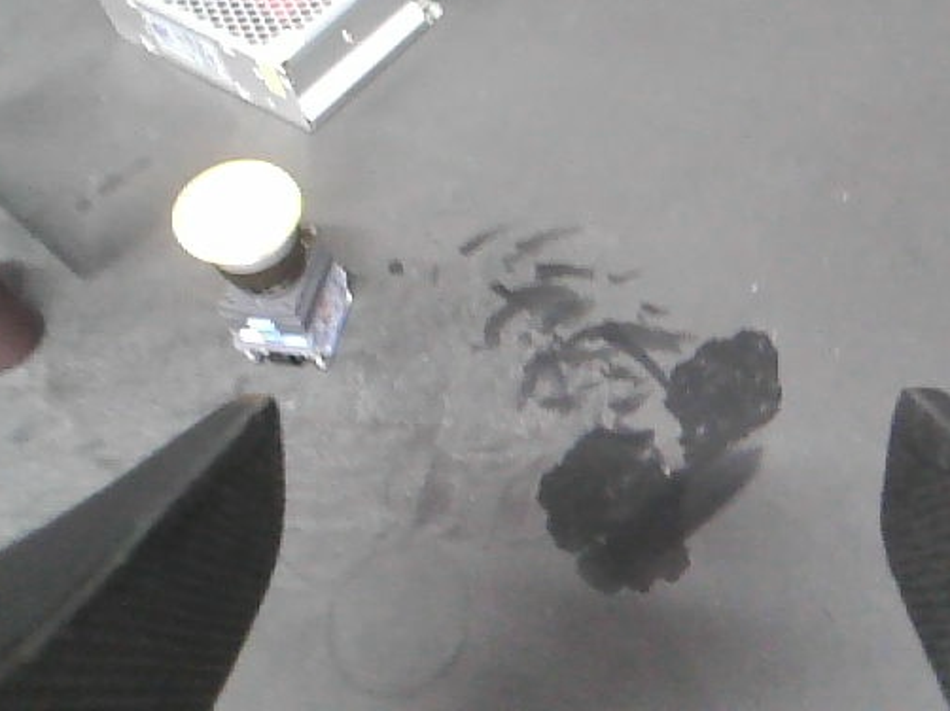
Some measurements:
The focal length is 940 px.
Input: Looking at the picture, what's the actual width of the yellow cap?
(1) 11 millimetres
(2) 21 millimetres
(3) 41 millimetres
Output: 3
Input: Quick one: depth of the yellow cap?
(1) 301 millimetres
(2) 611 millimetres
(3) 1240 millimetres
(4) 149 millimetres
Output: 1
